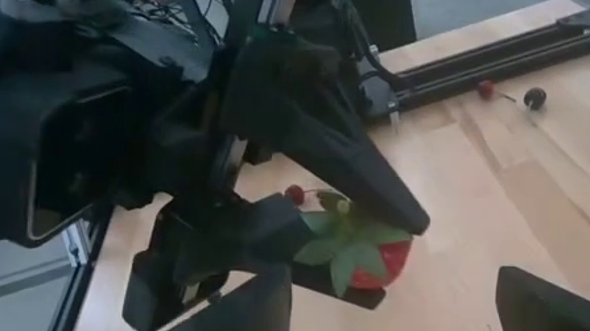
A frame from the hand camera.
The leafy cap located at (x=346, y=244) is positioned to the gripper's left.
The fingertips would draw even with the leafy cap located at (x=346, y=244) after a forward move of 5.1 centimeters.
